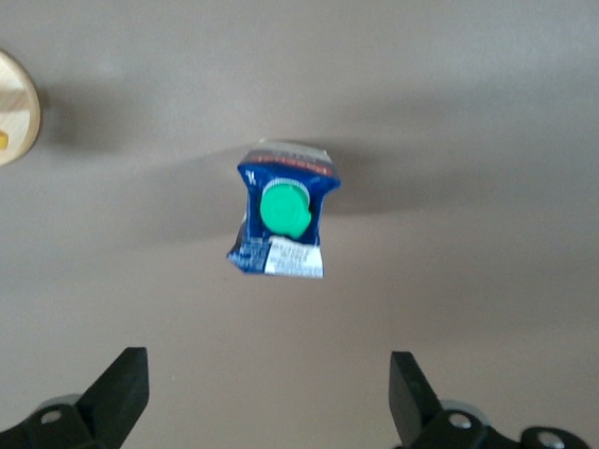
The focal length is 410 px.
How far does the surface at (x=431, y=368) sit from the surface at (x=420, y=132)? Answer in a sentence.

Measured point to point, the surface at (x=420, y=132) and the surface at (x=431, y=368) are 30.1 centimeters apart.

Quick one: depth of the surface at (x=366, y=271)? Answer in a sentence.

The surface at (x=366, y=271) has a depth from the camera of 49.4 centimeters.

camera to the surface at (x=420, y=132) distance pls
Answer in a sentence.

The camera is separated from the surface at (x=420, y=132) by 44.9 centimeters.

What's the distance between the surface at (x=366, y=271) and the surface at (x=151, y=168)? Answer in a sentence.

The real-world distance between the surface at (x=366, y=271) and the surface at (x=151, y=168) is approximately 27.6 centimeters.

